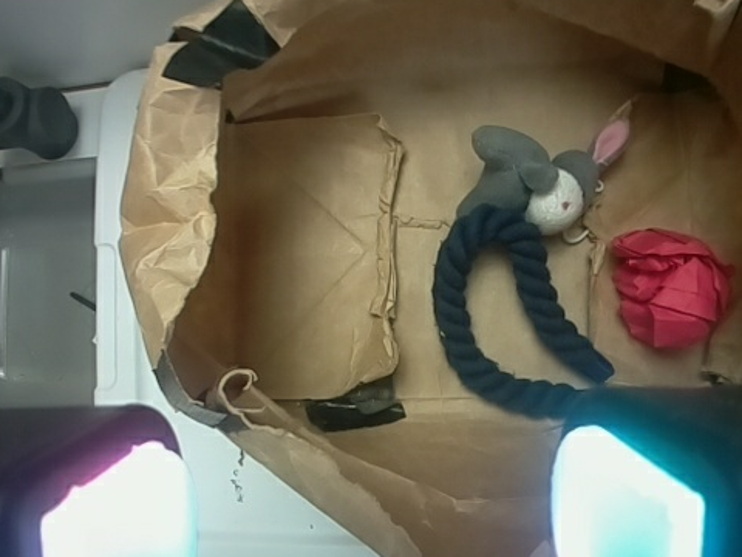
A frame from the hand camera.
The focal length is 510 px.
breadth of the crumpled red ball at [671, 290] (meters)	0.05
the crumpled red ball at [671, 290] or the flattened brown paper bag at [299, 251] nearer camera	crumpled red ball
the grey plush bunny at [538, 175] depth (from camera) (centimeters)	22
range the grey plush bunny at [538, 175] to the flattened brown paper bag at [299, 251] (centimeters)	13
